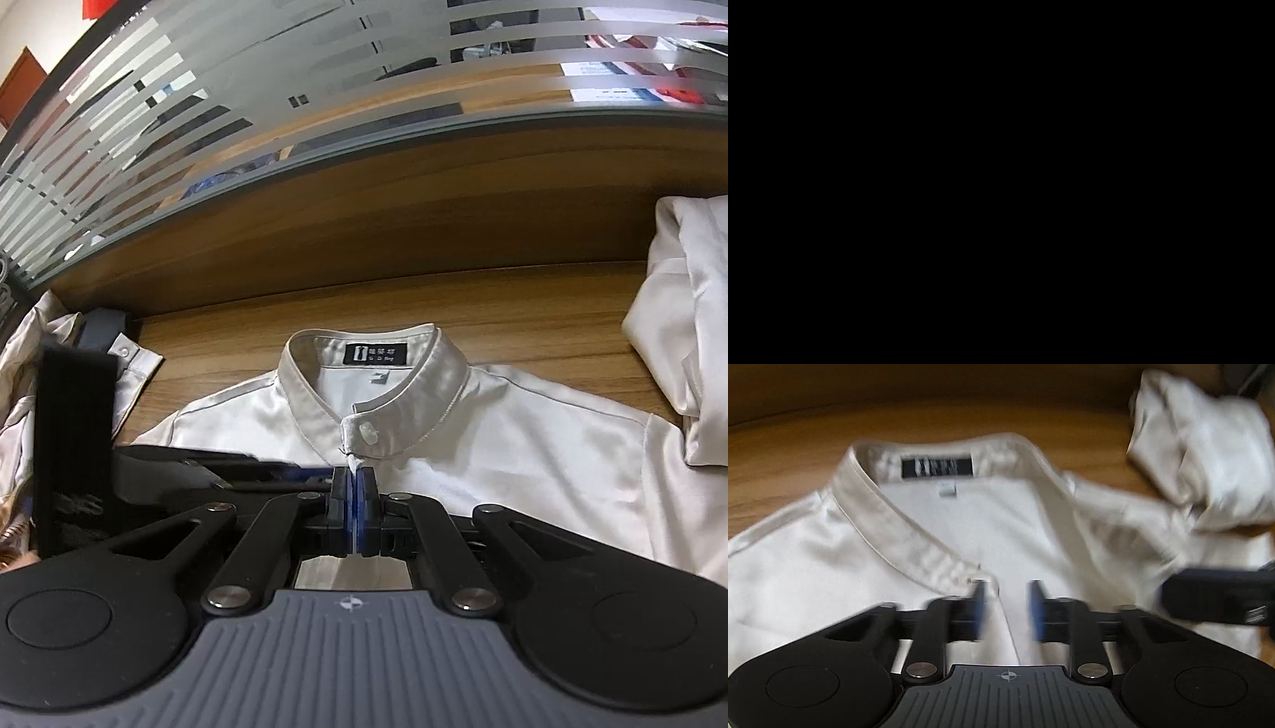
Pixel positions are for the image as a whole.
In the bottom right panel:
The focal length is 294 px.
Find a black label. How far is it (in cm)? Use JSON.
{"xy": [936, 467], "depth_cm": 21.2}
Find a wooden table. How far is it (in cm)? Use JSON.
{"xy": [771, 474], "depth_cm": 17.2}
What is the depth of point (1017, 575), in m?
0.188
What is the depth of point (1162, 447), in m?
0.257
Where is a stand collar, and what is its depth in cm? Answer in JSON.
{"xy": [903, 517], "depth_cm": 16.5}
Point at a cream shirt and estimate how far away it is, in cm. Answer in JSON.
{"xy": [817, 588], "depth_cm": 14.7}
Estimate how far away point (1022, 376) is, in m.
0.258
